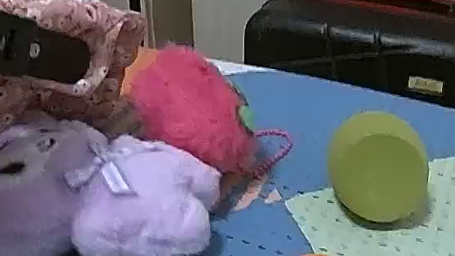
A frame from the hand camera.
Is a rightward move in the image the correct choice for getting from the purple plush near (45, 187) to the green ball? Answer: yes
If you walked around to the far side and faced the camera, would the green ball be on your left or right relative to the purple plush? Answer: left
